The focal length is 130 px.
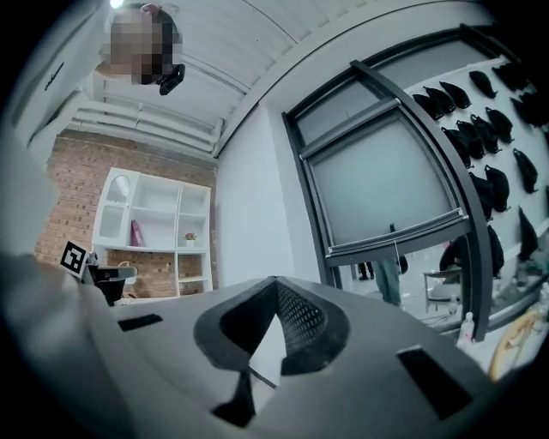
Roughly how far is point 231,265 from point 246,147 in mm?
1143

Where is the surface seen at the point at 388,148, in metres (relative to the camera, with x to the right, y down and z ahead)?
(0.697, -0.416, 0.624)

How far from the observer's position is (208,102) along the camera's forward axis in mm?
1197

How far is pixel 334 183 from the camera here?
2.878ft

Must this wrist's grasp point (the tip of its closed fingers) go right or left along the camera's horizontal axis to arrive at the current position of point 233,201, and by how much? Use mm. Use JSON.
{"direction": "left", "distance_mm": 419}

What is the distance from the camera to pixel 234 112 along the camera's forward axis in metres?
1.335

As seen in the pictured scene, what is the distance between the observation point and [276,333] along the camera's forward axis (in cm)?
64.0

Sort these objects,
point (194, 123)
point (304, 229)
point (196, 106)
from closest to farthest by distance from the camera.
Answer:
point (304, 229), point (196, 106), point (194, 123)

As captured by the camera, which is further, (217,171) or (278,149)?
(217,171)

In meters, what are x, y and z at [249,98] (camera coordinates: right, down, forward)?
(-0.324, -1.285, 1.130)

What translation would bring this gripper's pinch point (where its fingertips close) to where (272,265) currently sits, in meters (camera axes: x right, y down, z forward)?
(-0.029, 0.250, 0.628)

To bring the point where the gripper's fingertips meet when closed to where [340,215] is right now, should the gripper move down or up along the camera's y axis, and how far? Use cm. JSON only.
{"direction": "up", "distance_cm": 4.3}

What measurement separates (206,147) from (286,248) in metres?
1.605

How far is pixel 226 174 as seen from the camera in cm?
144.0

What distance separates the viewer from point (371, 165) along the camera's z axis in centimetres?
70.0

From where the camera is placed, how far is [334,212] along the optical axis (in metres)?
0.857

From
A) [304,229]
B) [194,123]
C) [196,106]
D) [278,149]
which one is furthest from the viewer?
[194,123]

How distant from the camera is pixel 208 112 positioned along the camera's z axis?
132.7 centimetres

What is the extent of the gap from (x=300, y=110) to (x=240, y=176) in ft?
3.292

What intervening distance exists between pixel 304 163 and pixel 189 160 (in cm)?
154.8

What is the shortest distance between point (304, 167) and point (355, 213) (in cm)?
53.2

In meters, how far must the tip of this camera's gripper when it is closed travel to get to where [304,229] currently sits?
0.717

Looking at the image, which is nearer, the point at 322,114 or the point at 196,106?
the point at 322,114

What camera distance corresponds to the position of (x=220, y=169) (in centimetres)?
165.4

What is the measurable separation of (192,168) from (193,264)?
4.010 ft

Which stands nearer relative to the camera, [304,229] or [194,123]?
[304,229]

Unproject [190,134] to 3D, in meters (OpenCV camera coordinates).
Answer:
(-1.018, -0.922, 1.179)
